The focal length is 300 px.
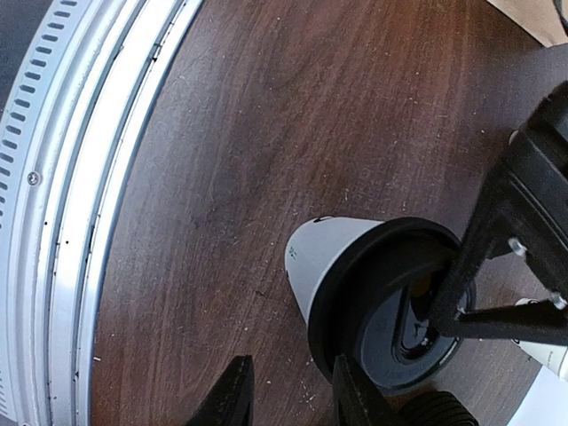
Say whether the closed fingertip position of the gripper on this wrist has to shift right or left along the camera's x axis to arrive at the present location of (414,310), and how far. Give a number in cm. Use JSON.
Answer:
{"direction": "right", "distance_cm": 5.0}

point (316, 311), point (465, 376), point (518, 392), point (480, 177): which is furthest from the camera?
point (518, 392)

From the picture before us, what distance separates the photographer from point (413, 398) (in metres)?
0.284

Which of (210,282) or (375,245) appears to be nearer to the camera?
(375,245)

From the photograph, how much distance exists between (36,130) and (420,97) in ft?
1.045

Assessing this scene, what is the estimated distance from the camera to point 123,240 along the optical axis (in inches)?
7.73

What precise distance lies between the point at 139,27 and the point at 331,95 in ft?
0.519

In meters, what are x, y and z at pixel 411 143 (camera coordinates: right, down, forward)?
(0.106, -0.058, 0.241)

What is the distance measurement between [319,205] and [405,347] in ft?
0.435

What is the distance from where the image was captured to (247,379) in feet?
0.265

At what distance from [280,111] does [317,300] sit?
147 mm

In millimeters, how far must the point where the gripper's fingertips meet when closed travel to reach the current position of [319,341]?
23

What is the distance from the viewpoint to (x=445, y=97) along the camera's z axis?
245mm

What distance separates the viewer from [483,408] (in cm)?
33.8

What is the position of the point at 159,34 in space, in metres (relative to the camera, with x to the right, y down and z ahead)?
(-0.096, -0.131, 0.182)

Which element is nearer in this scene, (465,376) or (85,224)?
(85,224)

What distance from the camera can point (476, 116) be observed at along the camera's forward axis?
0.257 m

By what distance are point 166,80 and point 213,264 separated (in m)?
0.138

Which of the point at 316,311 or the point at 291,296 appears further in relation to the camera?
the point at 291,296

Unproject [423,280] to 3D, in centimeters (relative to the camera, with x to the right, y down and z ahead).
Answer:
(5.3, 2.8, 10.9)

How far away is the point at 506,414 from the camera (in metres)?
0.371

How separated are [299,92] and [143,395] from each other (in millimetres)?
288

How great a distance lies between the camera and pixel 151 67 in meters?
0.185

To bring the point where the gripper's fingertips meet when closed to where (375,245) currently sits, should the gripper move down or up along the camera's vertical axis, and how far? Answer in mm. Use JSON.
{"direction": "up", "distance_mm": 41}

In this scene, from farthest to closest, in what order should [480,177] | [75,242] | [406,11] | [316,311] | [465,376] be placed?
[465,376], [480,177], [406,11], [75,242], [316,311]

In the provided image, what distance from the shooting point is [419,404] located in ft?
0.870

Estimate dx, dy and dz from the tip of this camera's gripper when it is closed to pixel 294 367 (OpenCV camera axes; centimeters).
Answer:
(0.3, 8.4, 14.9)
